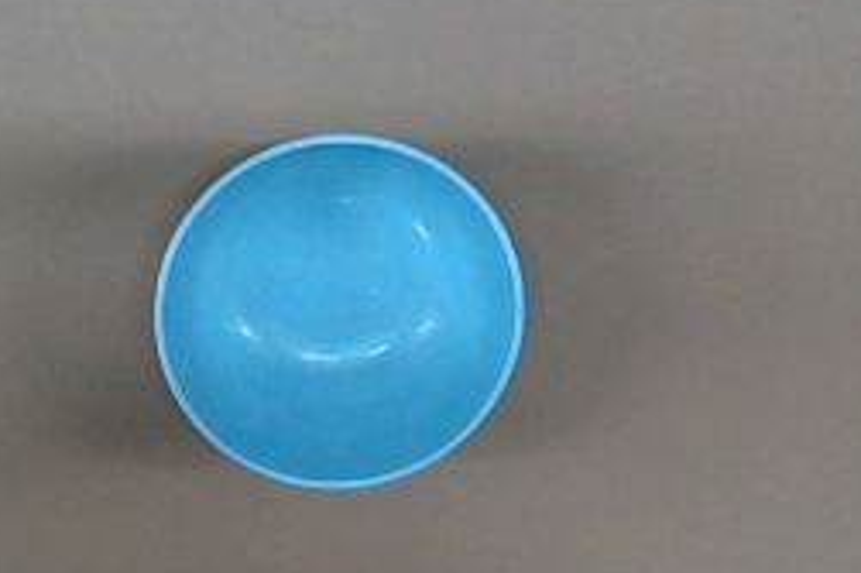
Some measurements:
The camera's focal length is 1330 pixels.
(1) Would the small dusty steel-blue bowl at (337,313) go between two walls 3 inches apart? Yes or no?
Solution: No.
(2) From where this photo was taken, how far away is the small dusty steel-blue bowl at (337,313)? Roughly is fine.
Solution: Its depth is about 53 centimetres.
